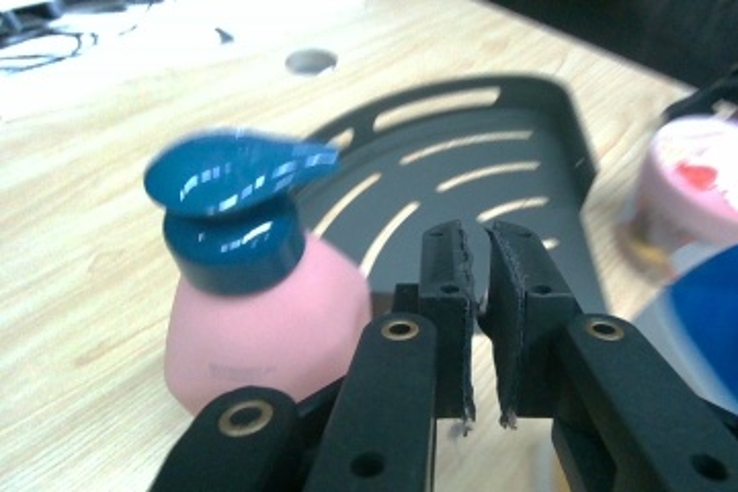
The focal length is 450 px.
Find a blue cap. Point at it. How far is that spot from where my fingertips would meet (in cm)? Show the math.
Where the fingertips would meet: at (472, 276), depth ≈ 11.4 cm
Blue cap: at (224, 175), depth ≈ 11.2 cm
Ahead = object depth - fingertip depth = 11.2 - 11.4 = -0.2 cm
Right of the fingertips ≈ -6.3 cm
Down from the fingertips ≈ -2.6 cm
Distance = sqrt(ahead^2 + right^2 + down^2) = sqrt((-0.2)^2 + (-6.3)^2 + (-2.6)^2) = 6.8 cm
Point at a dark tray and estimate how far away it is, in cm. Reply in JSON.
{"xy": [474, 126], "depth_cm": 38.1}
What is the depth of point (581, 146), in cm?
32.7
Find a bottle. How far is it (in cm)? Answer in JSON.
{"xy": [269, 316], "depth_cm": 14.0}
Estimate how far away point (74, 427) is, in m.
0.207
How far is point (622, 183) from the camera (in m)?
0.350
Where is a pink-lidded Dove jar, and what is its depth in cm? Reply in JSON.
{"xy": [732, 185], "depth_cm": 24.7}
